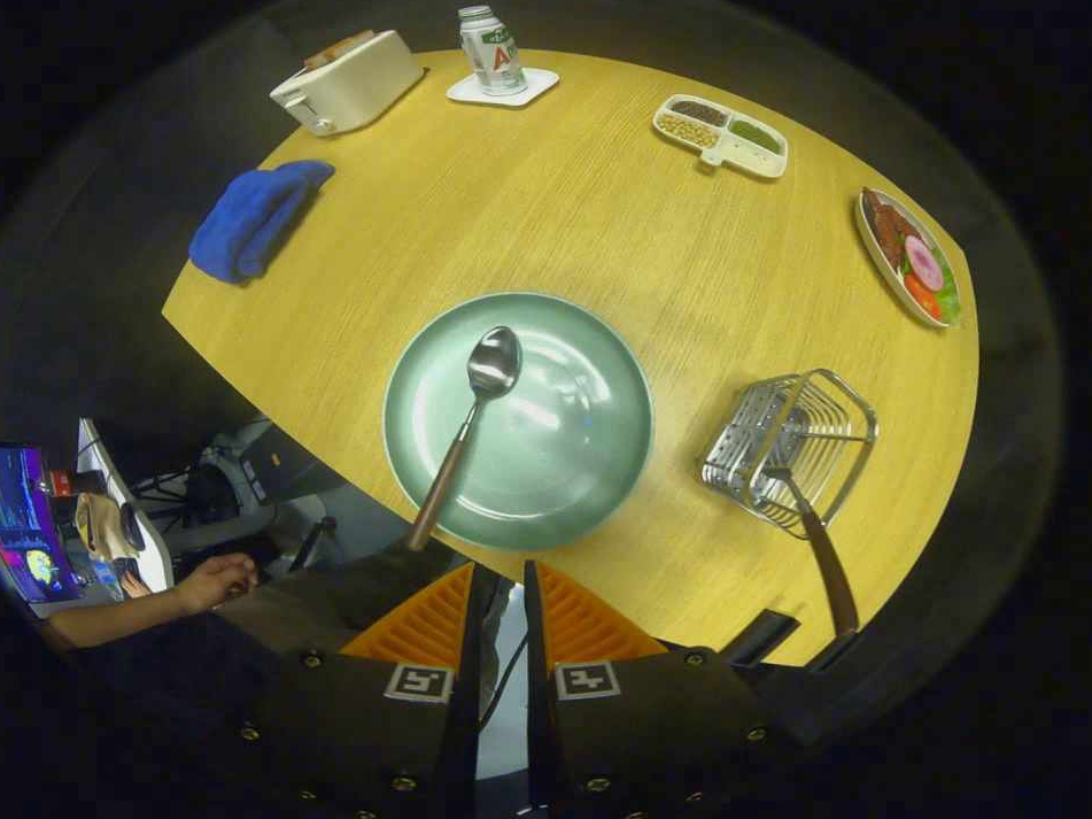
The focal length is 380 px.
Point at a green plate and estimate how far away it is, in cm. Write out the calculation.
Pixel: (570, 452)
Edge pixels: (382, 422), (652, 422)
Apparent size = 652 - 382 = 270 px
Real size ≈ 21.1 cm
Distance = focal length * real size / apparent size = 380 * 21.1 / 270 = 29.7 cm
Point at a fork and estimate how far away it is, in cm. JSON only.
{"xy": [816, 543], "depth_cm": 15.3}
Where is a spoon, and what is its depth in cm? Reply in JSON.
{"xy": [485, 389], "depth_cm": 29.4}
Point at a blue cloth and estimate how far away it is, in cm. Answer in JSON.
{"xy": [257, 216], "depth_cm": 28.4}
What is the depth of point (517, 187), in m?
0.30
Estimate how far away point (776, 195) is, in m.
0.24
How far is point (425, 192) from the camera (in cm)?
32.1
